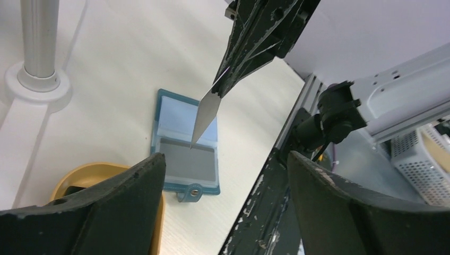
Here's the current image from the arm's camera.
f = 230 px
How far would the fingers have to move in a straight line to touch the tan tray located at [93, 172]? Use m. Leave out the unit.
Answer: 0.168
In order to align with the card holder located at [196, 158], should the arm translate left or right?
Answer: left
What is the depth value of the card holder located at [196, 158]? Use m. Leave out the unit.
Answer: 0.332
